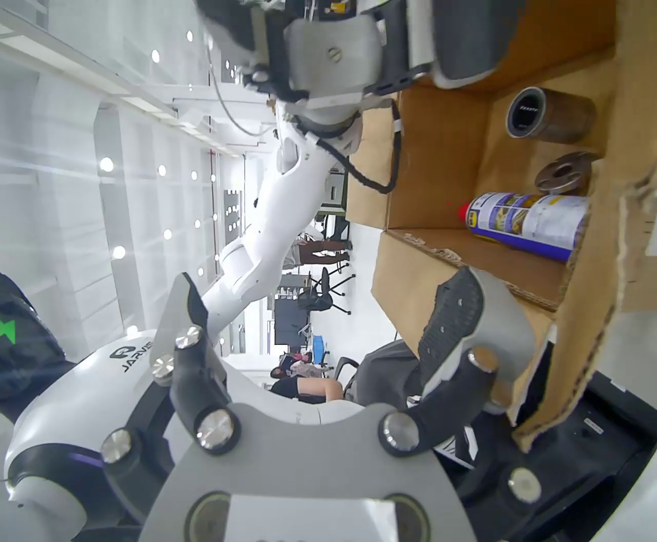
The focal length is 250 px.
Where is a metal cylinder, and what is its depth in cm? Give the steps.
Pixel: (551, 119)
Edges: (548, 141), (554, 90)
Size in pixels = √((554 − 548)² + (141 − 90)²) = 51 px
Real size ≈ 4.8 cm
Distance = focal length × real size / size in pixels = 250 × 4.8 / 51 = 23.5 cm
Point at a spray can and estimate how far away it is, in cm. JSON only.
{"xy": [528, 220], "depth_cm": 24.6}
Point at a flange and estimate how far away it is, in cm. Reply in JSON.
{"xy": [565, 171], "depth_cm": 23.9}
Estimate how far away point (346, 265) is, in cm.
362.8
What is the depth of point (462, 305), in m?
0.08
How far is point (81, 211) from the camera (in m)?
3.49
